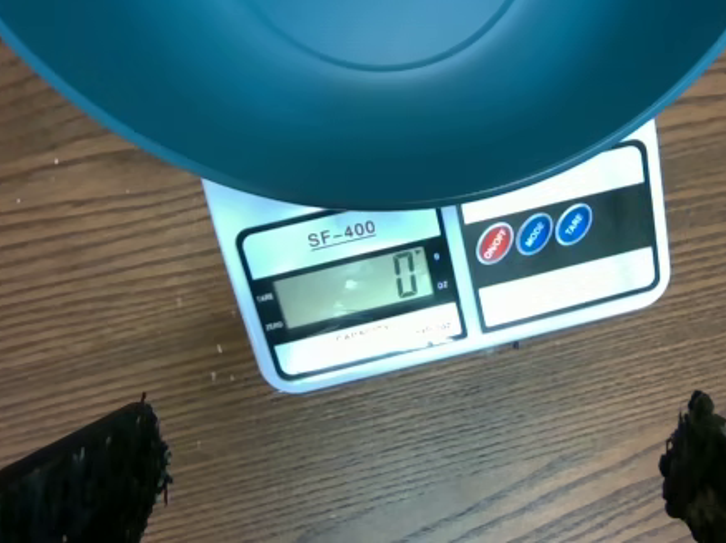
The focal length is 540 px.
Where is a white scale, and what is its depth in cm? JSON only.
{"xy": [380, 292], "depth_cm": 18.7}
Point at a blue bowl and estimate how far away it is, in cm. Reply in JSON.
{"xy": [365, 78], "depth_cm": 17.2}
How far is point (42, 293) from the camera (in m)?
0.194
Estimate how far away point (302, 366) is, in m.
0.190
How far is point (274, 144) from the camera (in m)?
0.131
